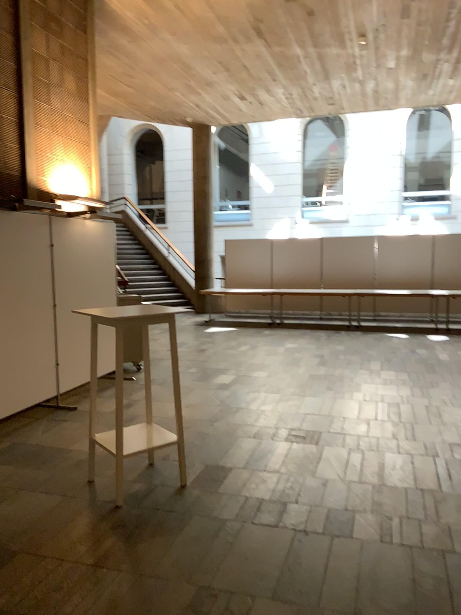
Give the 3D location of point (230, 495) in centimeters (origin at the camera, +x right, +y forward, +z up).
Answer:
(1, 327, -124)

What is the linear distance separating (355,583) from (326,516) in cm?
62

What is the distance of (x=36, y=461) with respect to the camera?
3.81 metres

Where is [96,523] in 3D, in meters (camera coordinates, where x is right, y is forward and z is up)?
(-0.76, 2.92, -1.27)

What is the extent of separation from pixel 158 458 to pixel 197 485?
494mm

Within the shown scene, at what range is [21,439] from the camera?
4.27 meters

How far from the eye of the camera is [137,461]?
374 centimetres

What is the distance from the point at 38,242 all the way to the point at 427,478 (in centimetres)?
386

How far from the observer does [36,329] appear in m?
4.85

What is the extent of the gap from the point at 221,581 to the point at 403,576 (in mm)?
868

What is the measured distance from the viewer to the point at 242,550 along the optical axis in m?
2.65

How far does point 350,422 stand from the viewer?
4.58 meters

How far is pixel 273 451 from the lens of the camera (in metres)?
3.96

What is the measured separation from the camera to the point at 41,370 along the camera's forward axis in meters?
4.94

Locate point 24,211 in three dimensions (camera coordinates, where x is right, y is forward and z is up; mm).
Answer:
(-1864, 4645, 810)

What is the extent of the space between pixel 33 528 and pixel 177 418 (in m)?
1.05

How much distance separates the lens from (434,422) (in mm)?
4531
